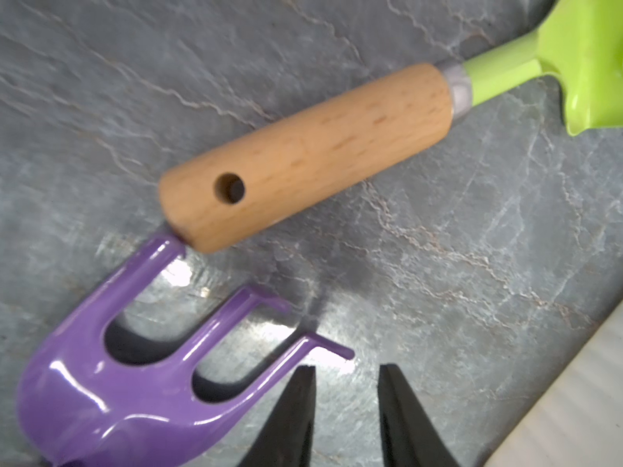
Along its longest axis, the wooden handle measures 79 millimetres.
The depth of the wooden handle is 67 millimetres.
